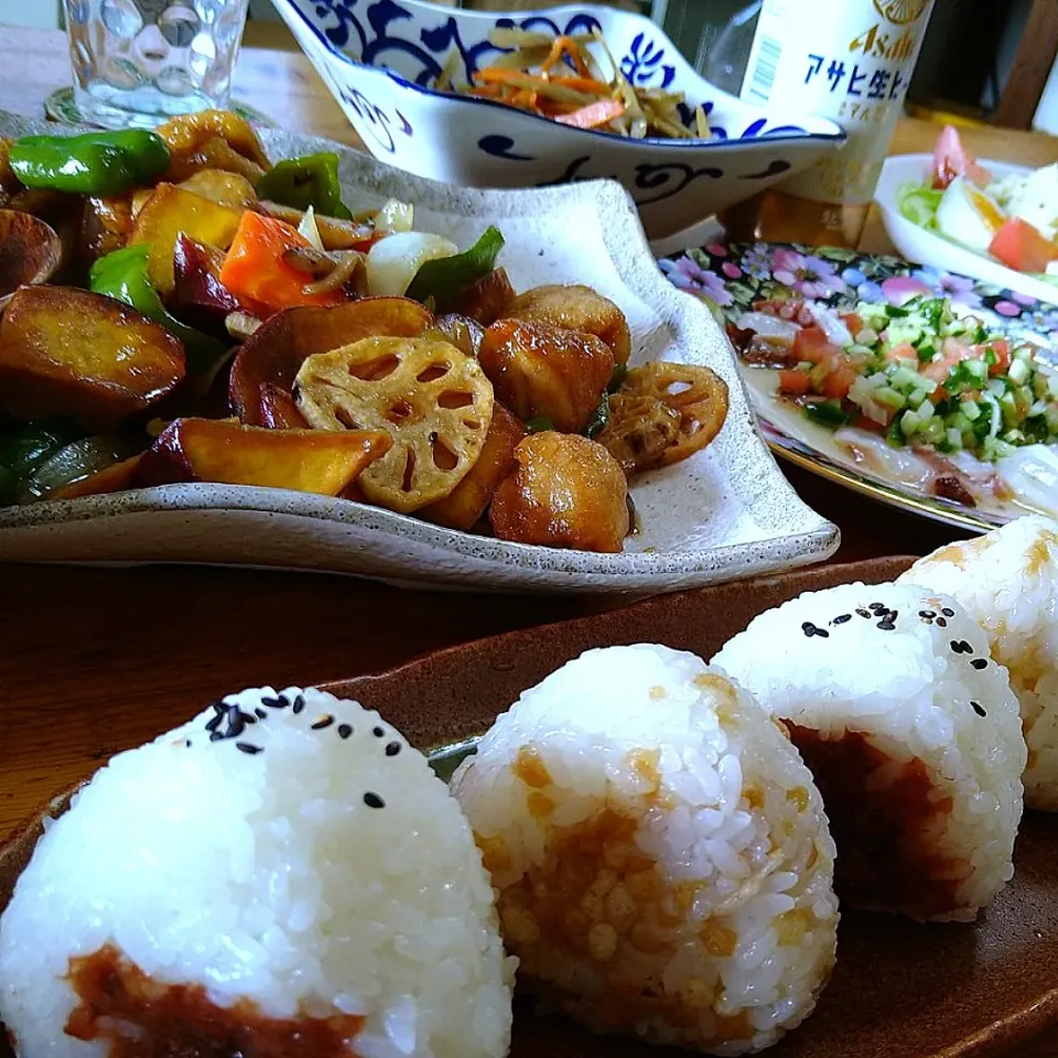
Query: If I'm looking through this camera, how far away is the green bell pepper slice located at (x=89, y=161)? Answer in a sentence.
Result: The estimated depth of the green bell pepper slice located at (x=89, y=161) from the camera is 48.6 centimetres.
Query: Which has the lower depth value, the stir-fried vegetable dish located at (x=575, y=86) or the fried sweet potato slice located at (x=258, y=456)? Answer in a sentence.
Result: Measured from the camera, the closer of the stir-fried vegetable dish located at (x=575, y=86) and the fried sweet potato slice located at (x=258, y=456) is the fried sweet potato slice.
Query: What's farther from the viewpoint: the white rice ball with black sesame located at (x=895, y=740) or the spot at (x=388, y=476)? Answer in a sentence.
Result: Between the white rice ball with black sesame located at (x=895, y=740) and the spot at (x=388, y=476), the one lying at greater depth is the spot at (x=388, y=476).
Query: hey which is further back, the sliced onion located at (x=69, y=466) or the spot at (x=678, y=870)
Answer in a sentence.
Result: Of the sliced onion located at (x=69, y=466) and the spot at (x=678, y=870), the more distant from the viewpoint is the sliced onion located at (x=69, y=466).
